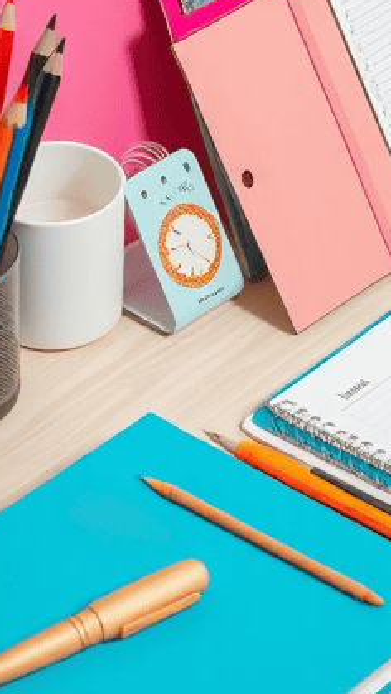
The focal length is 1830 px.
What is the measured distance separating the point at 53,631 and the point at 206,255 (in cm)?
30

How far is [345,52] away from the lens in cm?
108

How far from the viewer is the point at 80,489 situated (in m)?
0.91

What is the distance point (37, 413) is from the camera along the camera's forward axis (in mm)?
991

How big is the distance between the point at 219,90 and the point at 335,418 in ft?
0.66

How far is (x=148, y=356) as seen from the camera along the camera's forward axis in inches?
40.5

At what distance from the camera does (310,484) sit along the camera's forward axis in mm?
922

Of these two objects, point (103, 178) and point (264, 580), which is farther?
point (103, 178)

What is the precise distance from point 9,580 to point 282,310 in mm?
278

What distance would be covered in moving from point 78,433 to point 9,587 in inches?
5.6

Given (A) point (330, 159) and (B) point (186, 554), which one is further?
(A) point (330, 159)

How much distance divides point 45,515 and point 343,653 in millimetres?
161

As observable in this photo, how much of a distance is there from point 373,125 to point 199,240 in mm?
133

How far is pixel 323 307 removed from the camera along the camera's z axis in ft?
3.44

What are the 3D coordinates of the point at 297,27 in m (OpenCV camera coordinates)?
(0.06, -0.19, 1.05)

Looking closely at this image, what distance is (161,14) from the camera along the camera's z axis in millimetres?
1068

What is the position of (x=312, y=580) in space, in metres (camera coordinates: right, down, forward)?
(0.05, 0.11, 0.86)

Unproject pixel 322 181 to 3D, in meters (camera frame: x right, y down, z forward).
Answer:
(0.07, -0.10, 1.06)

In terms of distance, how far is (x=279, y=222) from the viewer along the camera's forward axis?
1.03 metres

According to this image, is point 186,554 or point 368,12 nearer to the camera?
point 186,554

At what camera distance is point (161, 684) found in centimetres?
81
